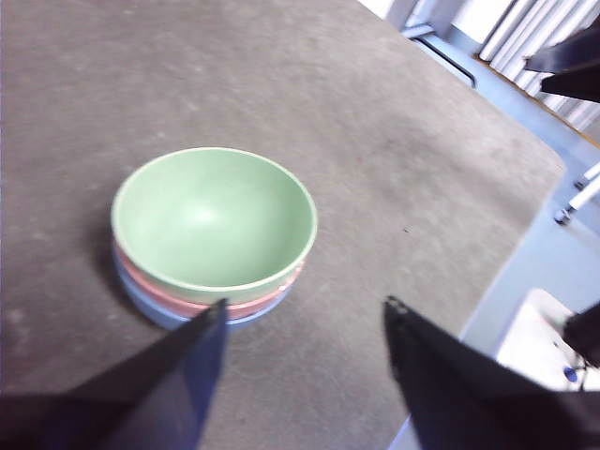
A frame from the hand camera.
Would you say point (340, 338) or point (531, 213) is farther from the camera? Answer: Point (531, 213).
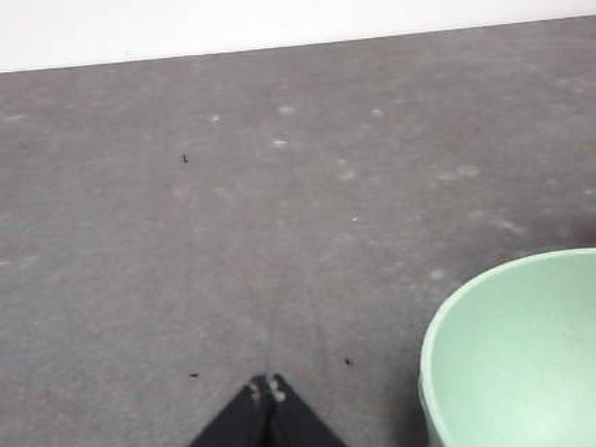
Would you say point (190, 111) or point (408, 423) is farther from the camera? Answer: Point (190, 111).
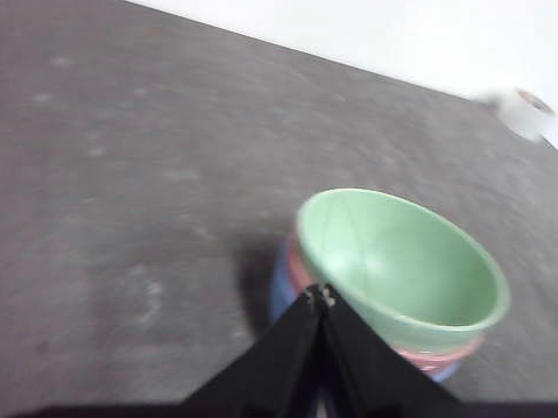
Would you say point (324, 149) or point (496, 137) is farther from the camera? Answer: Point (496, 137).
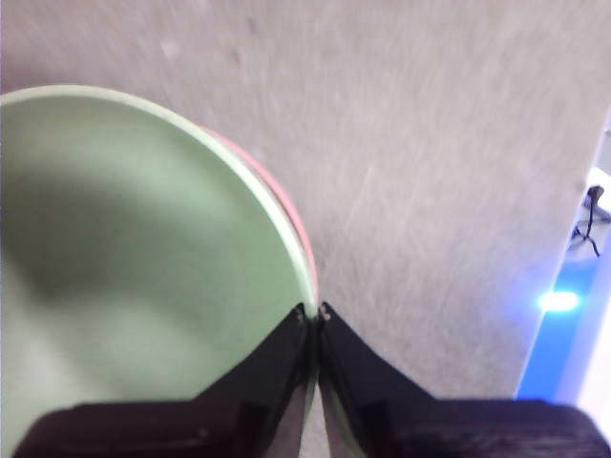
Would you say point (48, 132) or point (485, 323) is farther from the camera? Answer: Point (485, 323).
